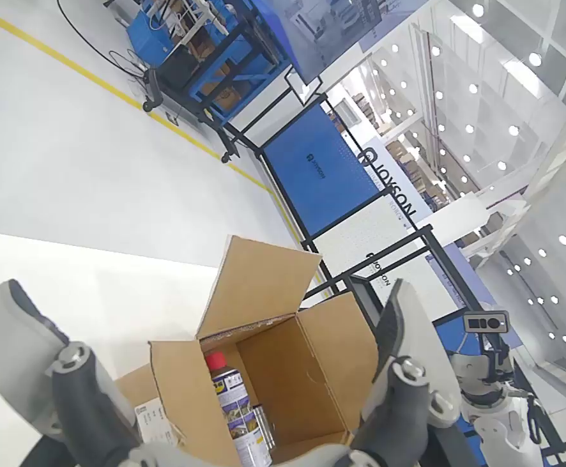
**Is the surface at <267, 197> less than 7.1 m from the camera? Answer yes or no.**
Yes

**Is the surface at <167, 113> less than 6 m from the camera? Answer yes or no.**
Yes

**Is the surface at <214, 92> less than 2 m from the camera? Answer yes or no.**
No

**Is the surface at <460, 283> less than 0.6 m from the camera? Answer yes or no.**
No

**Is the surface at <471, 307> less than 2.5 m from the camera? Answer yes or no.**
Yes

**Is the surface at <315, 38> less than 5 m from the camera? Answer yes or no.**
Yes

